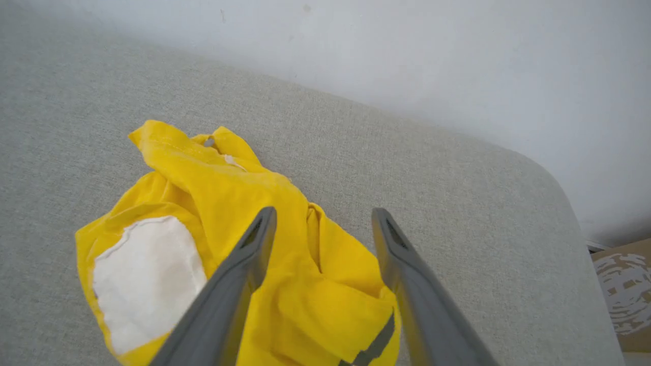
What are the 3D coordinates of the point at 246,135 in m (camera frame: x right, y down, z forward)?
(-0.075, -0.046, 0.249)

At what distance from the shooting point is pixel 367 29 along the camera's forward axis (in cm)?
34.7

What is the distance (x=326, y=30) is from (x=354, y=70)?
0.074 metres

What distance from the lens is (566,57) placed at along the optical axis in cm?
31.8

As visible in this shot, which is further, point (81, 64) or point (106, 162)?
point (81, 64)

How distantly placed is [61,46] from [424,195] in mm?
439

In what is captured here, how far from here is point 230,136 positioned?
219 millimetres

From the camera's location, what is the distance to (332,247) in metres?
0.169

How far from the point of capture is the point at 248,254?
0.083 m

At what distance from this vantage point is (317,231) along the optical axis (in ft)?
0.571

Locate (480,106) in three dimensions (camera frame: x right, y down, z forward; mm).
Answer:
(260, -125, 408)

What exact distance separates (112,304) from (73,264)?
0.205ft

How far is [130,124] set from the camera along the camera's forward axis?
0.740 feet

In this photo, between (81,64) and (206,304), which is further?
(81,64)

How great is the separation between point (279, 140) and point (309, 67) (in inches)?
8.57

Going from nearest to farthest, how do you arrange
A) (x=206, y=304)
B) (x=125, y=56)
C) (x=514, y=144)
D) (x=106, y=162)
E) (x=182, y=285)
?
(x=206, y=304)
(x=182, y=285)
(x=106, y=162)
(x=125, y=56)
(x=514, y=144)

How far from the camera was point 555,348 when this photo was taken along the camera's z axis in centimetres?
20.9

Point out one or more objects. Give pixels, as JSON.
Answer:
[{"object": "cardboard box", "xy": [628, 292]}]
